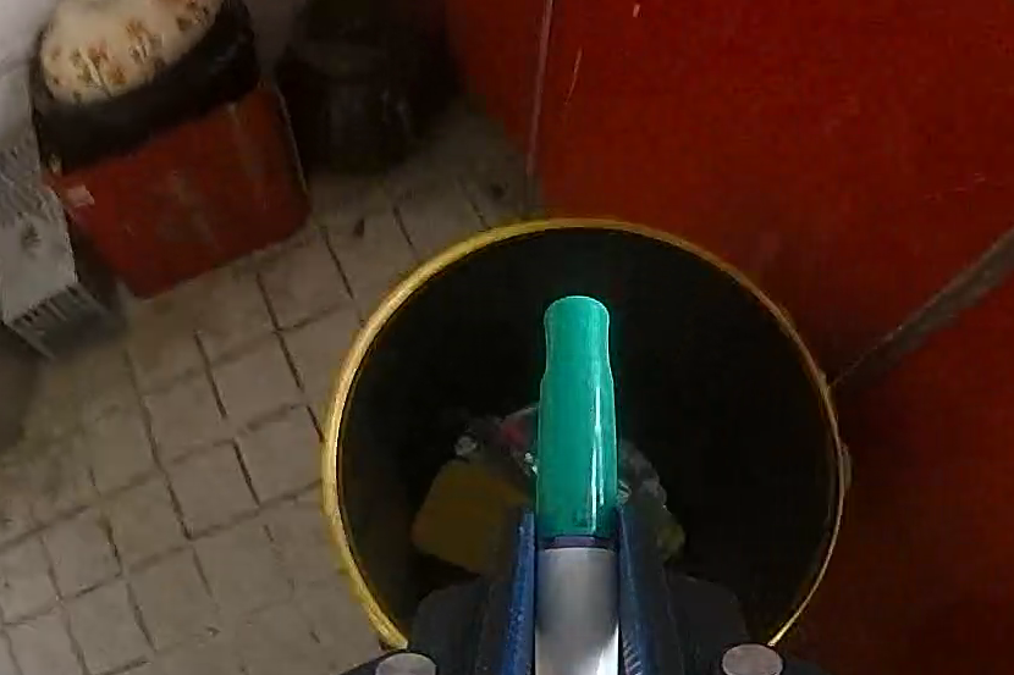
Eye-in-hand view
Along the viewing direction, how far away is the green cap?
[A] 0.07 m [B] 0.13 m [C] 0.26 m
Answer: B
